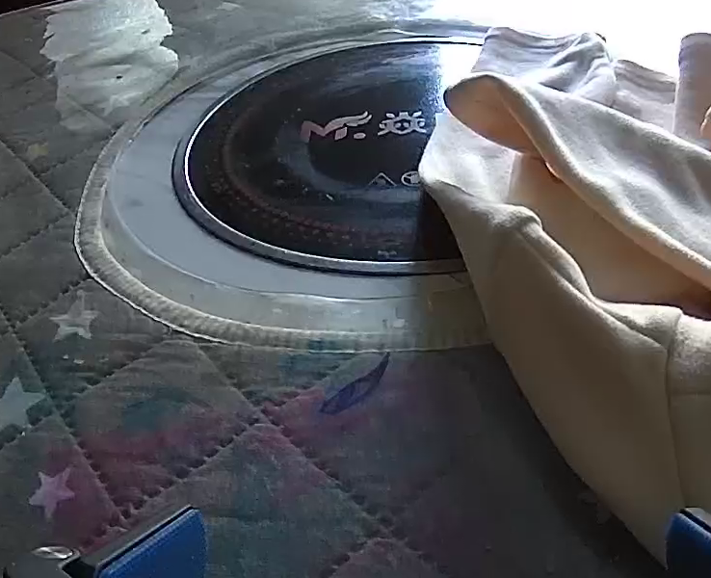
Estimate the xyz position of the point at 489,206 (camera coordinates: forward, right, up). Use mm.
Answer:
(216, 41, 25)

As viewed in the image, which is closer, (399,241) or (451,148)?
(399,241)

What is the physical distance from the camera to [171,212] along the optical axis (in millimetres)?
314

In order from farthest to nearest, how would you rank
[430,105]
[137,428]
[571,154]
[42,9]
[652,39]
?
[42,9], [652,39], [430,105], [571,154], [137,428]

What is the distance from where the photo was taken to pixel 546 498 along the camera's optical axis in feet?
0.590

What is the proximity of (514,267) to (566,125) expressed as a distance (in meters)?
0.085

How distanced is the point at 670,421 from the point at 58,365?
0.200m

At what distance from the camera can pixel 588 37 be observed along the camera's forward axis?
1.247 feet

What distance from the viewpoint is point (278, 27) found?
18.77 inches

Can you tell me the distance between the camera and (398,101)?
0.376 metres

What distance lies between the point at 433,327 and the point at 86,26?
47.1 cm

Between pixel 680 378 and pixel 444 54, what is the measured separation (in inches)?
12.14

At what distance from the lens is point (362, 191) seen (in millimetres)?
310

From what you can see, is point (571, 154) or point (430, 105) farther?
point (430, 105)

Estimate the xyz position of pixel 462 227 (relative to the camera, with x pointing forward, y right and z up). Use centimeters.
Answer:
(23.5, 3.5, 2.0)

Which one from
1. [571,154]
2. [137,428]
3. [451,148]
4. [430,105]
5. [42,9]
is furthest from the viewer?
[42,9]

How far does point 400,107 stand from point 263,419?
0.214 m

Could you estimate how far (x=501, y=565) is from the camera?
0.547 ft

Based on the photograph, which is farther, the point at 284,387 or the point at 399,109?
the point at 399,109

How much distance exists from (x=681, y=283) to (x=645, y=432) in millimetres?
61

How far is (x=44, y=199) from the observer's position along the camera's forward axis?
33.4 cm

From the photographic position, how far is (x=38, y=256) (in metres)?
0.295

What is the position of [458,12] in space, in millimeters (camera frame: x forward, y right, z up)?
(476, 68, 197)
